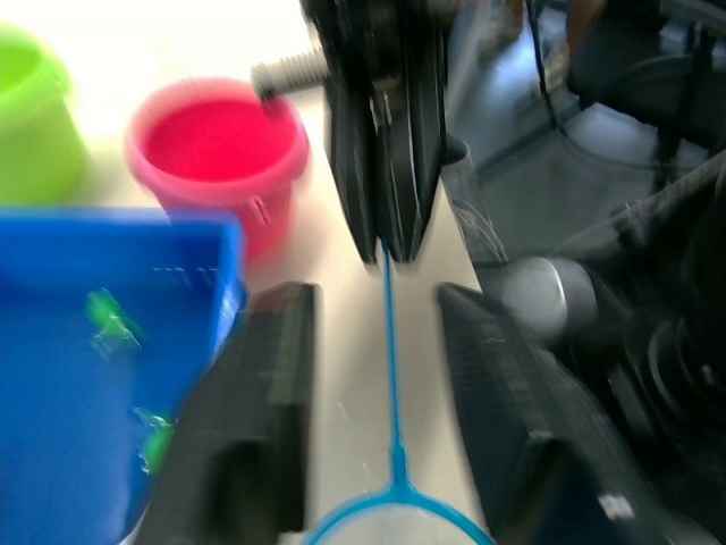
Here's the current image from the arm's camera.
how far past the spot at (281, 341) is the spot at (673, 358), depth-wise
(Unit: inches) Just about 10.6 inches.
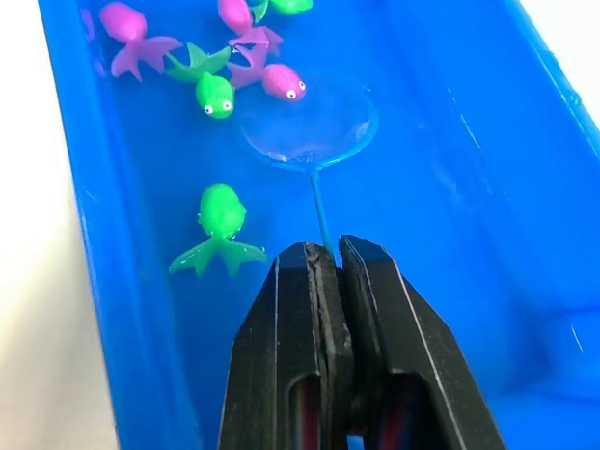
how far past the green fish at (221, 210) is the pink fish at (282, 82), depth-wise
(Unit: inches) Just about 1.2 inches.
